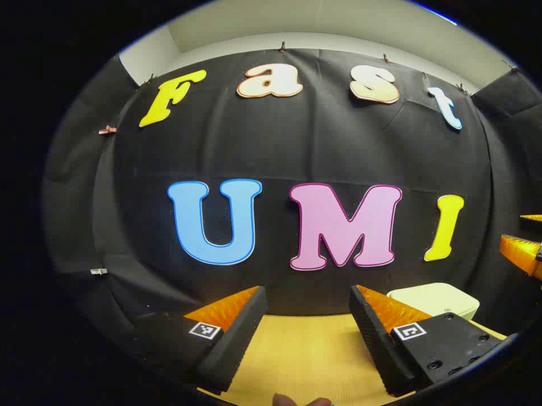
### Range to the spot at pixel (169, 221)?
54.8 cm

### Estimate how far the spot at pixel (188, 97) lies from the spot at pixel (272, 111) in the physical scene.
38.9 cm

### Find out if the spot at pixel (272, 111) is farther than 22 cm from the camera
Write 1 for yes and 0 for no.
1

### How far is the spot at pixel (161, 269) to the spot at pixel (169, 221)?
24.7 cm

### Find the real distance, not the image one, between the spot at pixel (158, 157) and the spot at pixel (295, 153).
49.1 cm

